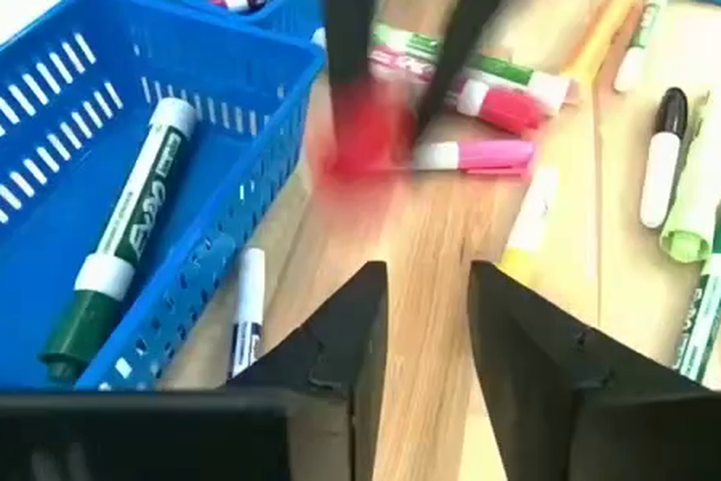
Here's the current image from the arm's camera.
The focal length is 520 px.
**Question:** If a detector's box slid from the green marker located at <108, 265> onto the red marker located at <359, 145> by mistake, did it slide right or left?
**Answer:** right

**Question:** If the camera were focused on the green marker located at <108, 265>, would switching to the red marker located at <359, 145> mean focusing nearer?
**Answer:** yes

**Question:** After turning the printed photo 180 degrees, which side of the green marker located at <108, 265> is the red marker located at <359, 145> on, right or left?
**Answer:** left

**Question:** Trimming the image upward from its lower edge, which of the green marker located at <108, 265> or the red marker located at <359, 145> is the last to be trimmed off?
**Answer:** the red marker

